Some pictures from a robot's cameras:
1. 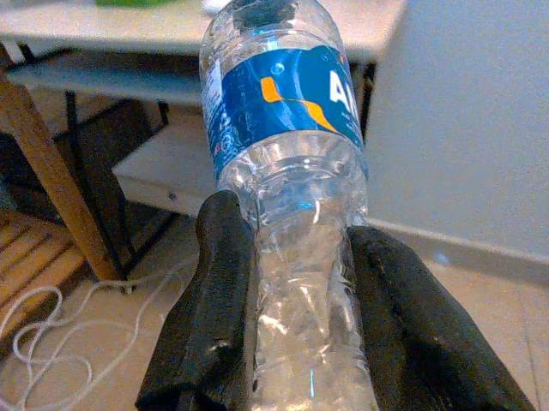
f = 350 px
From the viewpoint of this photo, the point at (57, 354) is 82 cm away.
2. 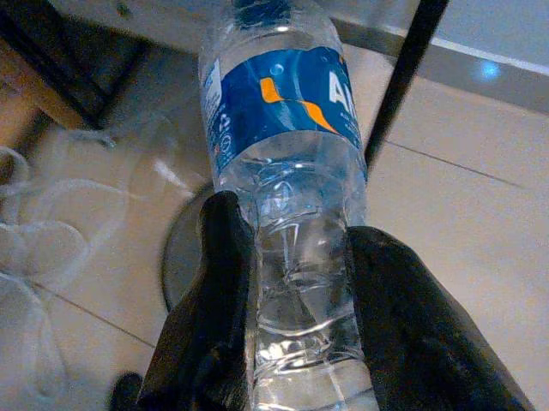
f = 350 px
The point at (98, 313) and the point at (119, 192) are 24 cm apart.
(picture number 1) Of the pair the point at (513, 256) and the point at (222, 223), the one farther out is the point at (513, 256).
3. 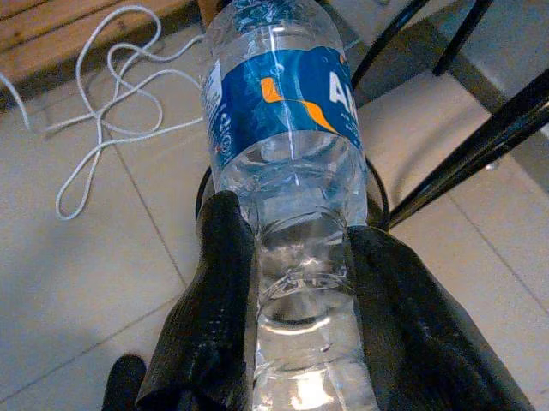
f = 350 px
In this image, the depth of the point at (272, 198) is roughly 11 cm.
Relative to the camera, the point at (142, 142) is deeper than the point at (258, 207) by 65 cm.
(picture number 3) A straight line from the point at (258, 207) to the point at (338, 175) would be 3 cm long.
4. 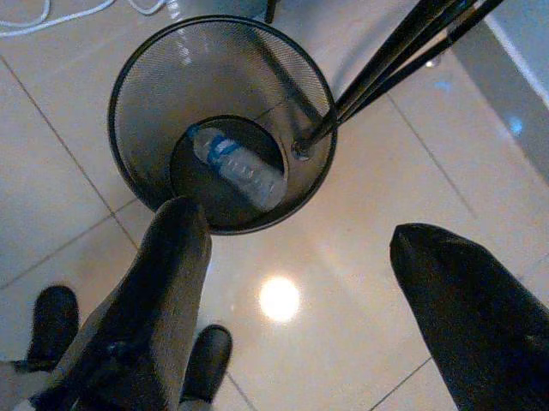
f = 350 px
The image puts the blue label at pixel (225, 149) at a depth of 55 cm.
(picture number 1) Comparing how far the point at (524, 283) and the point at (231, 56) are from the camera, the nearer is the point at (231, 56).
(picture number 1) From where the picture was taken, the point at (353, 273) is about 9 cm away.
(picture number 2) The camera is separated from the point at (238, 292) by 7 cm.
